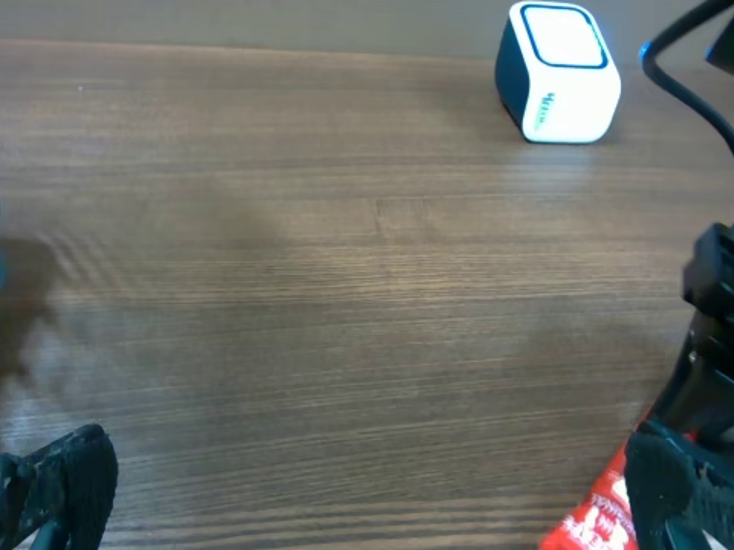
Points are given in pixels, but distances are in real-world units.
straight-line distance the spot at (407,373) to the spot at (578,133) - 31.8 cm
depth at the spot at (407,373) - 26.9 cm
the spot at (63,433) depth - 22.8 cm
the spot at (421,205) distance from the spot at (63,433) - 26.6 cm
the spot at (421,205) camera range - 37.7 cm
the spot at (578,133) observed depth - 45.9 cm
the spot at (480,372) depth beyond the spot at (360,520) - 6.0 cm
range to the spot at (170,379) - 25.3 cm
